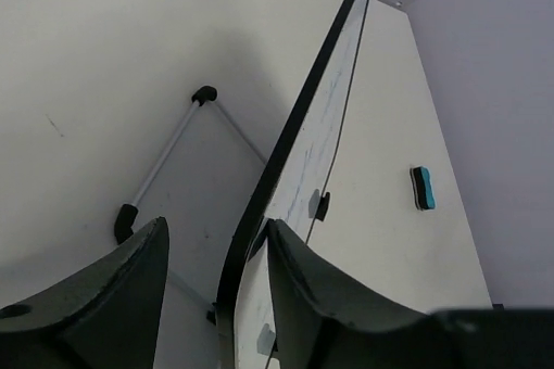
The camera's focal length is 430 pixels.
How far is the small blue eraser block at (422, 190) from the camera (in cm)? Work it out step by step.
Physical span ~ 7.0 cm
Edge pixels: (418, 167), (426, 209)
Span in pixels = sqrt((426 - 418)**2 + (209 - 167)**2) = 43 px
Distance = focal length * physical span / span in pixels = 430 * 7.0 / 43 = 70.0 cm
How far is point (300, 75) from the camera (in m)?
0.490
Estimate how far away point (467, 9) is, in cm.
92.1
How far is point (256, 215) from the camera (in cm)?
13.1
